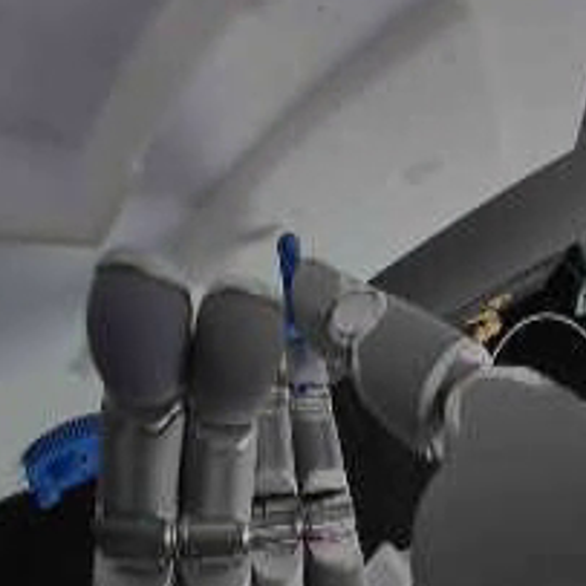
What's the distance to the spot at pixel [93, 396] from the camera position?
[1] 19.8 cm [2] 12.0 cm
[1]
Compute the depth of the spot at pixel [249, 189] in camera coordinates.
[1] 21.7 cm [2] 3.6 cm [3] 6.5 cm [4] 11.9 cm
[4]
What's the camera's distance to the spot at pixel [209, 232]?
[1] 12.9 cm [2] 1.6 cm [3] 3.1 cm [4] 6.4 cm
[1]
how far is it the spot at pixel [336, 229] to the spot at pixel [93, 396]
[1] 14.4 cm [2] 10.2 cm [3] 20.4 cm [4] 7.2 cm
[1]
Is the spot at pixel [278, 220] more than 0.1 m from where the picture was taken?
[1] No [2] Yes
[2]
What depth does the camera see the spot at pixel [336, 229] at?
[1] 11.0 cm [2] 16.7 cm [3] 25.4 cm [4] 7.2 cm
[2]
